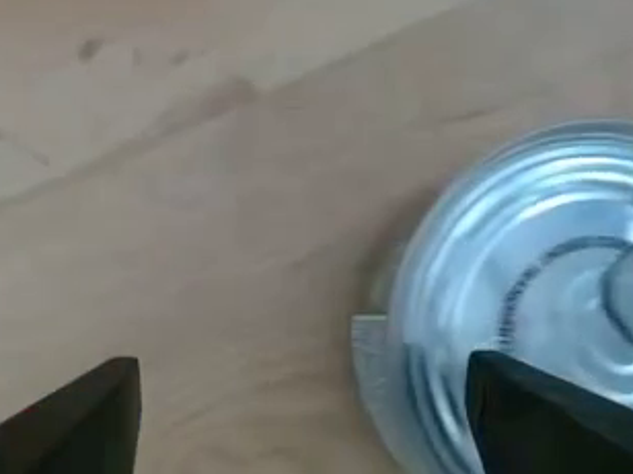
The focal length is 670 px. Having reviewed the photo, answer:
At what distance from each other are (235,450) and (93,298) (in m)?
0.048

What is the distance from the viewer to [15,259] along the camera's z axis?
145mm

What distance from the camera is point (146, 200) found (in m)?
0.151

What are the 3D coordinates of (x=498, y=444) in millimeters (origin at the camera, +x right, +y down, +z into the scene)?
(26, 30, 98)

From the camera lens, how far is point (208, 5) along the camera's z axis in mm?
157

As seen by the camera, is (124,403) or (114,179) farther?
(114,179)

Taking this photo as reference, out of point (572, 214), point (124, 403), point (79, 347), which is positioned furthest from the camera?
point (79, 347)

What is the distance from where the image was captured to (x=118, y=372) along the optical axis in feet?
0.309

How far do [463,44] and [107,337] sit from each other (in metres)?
0.110

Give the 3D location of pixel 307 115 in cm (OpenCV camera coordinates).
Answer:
(-0.3, -2.9, 16.0)

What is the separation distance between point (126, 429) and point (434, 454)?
61mm

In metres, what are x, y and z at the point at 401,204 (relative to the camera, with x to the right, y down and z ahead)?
(0.020, -0.008, 0.163)

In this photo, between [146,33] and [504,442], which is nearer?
[504,442]

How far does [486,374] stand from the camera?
10.2 centimetres

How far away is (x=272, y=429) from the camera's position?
0.153 meters

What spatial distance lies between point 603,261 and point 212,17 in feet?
0.327

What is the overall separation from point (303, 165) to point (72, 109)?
0.180 ft

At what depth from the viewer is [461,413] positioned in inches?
4.91

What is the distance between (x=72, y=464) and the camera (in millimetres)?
73

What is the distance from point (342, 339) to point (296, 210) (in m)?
0.032

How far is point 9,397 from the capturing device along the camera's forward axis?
142 millimetres

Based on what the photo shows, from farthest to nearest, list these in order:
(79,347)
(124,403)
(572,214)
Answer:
(79,347)
(572,214)
(124,403)

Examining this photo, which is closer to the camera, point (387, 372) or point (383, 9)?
point (387, 372)
